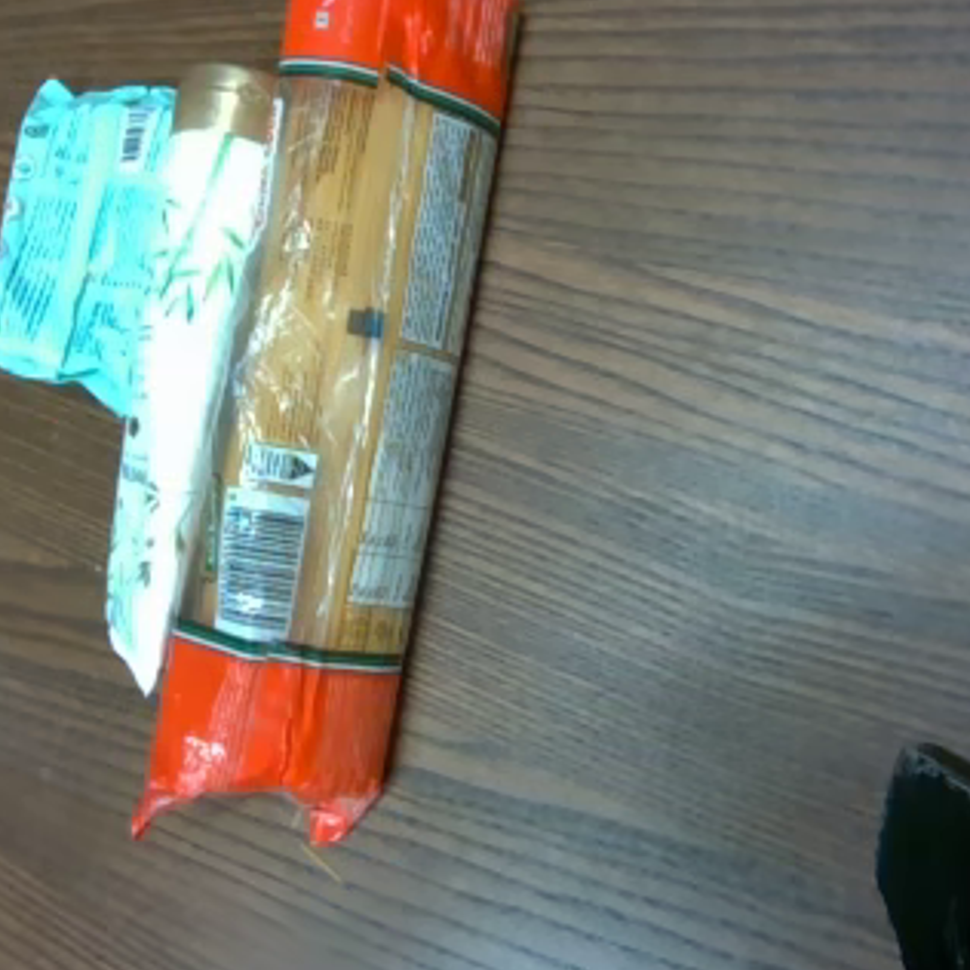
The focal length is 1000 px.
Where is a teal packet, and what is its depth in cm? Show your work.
Location: (56, 314)
Edge pixels: (39, 380), (92, 93)
Apparent size = √((92 - 39)² + (380 - 93)²) = 292 px
Real size ≈ 11.9 cm
Distance from the camera = focal length × real size / apparent size = 1000 × 11.9 / 292 = 40.8 cm
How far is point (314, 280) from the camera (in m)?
0.31
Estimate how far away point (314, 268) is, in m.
0.31
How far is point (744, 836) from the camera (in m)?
0.29
